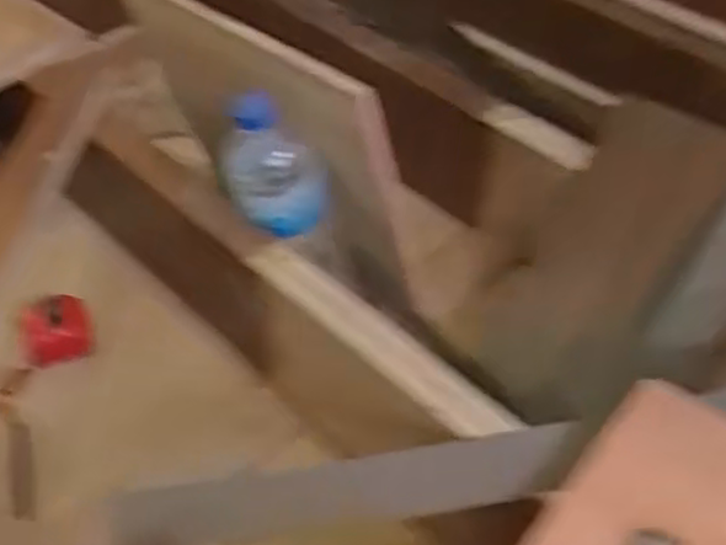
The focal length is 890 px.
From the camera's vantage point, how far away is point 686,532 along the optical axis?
528 millimetres

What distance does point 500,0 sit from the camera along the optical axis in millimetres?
1048

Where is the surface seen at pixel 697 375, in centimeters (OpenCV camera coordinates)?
(26.6, 8.2, 72.0)

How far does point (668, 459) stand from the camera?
557 mm

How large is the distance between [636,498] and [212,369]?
43.0 centimetres

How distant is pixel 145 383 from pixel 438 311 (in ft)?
0.933

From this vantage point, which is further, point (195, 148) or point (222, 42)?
point (195, 148)

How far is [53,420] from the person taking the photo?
805 millimetres

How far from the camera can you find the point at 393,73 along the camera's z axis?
907mm

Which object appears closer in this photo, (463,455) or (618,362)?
(463,455)

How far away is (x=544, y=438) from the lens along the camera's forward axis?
1.964 feet

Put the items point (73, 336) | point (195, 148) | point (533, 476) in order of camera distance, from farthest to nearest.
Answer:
point (195, 148) > point (73, 336) > point (533, 476)

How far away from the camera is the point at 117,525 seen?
0.553m

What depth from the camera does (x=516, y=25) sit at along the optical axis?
1.057 metres

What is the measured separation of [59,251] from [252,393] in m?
0.303

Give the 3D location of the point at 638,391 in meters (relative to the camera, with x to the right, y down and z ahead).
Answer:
(0.181, 0.079, 0.595)

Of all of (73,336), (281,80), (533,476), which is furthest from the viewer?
(73,336)

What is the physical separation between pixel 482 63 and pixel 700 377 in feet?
1.714

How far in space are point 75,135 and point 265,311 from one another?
294 mm

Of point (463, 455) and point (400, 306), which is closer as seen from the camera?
point (463, 455)

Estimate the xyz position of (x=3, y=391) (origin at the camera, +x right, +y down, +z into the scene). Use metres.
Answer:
(-0.334, 0.111, 0.820)

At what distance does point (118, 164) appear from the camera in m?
0.812

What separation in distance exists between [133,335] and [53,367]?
3.19 inches
